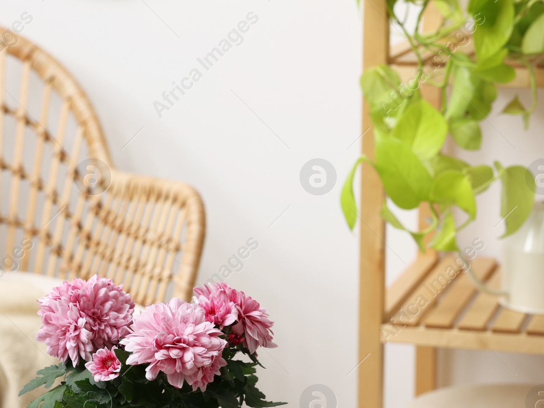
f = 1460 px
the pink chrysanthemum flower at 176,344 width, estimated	3.2 in.
